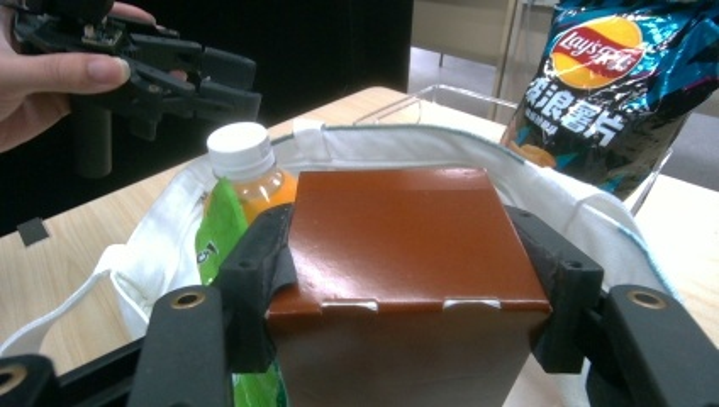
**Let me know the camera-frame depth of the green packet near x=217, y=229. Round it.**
7 inches

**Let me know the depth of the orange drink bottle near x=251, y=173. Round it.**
7 inches

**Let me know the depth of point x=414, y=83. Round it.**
92 inches

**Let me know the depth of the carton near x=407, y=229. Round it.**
4 inches

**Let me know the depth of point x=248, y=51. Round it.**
51 inches

